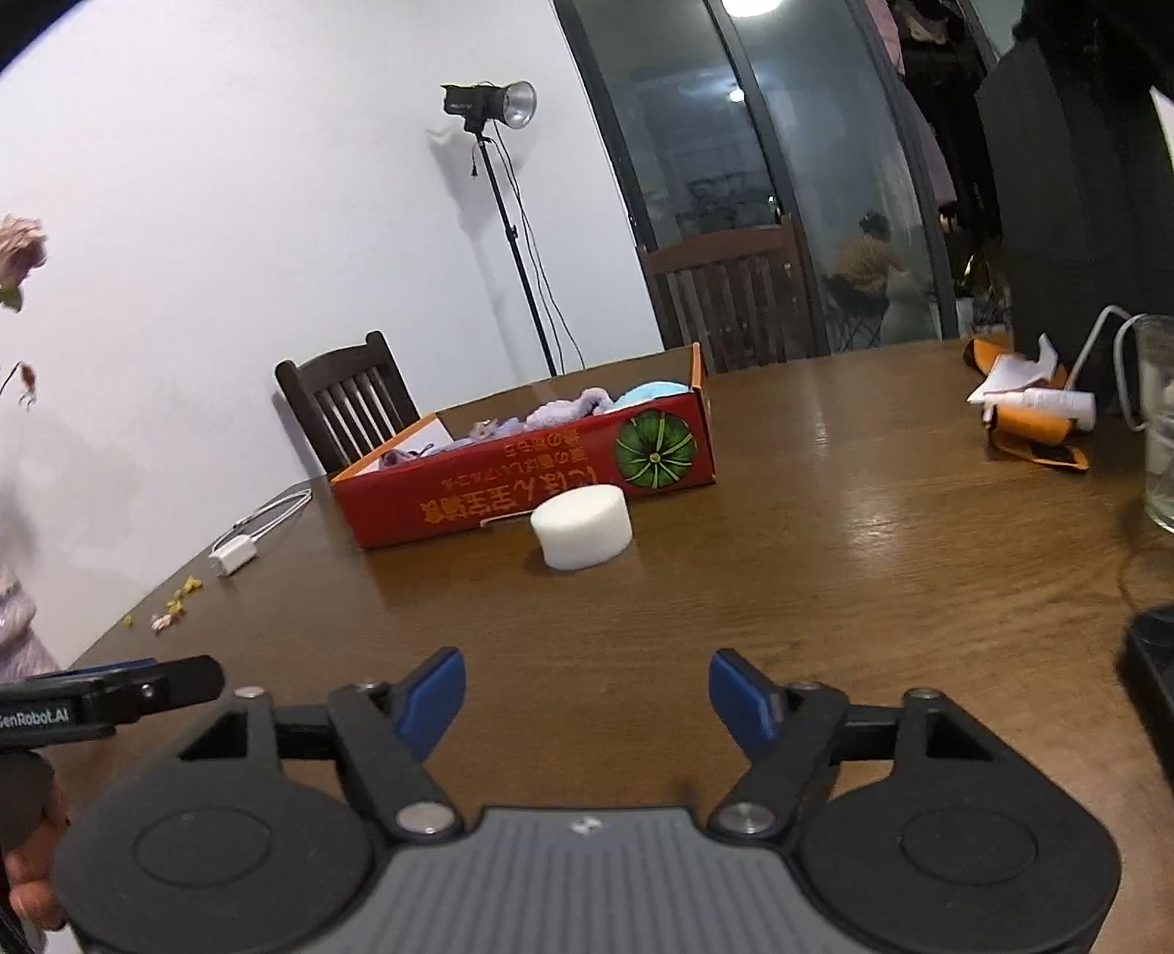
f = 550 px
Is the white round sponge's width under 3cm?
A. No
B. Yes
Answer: A.
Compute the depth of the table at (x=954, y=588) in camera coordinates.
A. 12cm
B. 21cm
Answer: B.
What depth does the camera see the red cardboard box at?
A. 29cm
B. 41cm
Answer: B.
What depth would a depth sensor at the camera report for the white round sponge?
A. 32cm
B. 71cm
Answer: A.
